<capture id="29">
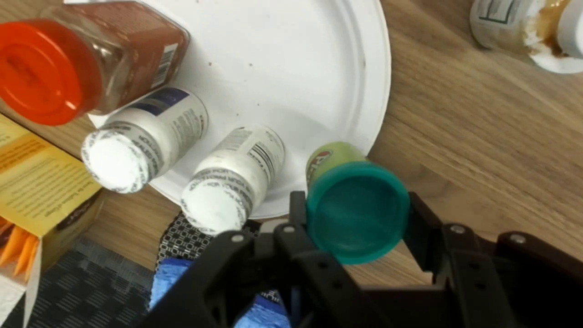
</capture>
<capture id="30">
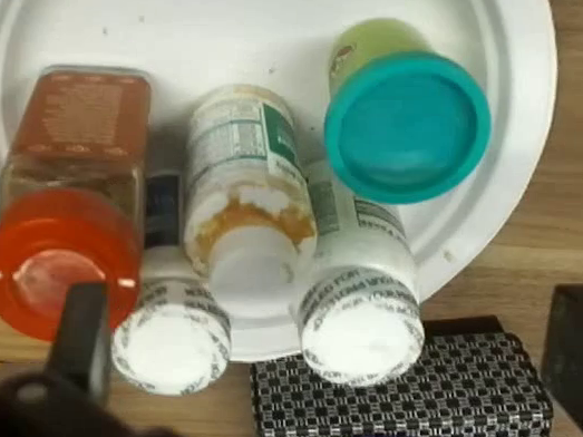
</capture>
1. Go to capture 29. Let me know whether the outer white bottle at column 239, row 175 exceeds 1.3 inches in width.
Yes
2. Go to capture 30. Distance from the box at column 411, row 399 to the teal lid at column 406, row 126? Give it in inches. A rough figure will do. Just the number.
5
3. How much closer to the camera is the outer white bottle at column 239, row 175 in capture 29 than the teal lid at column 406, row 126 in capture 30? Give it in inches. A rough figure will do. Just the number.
2
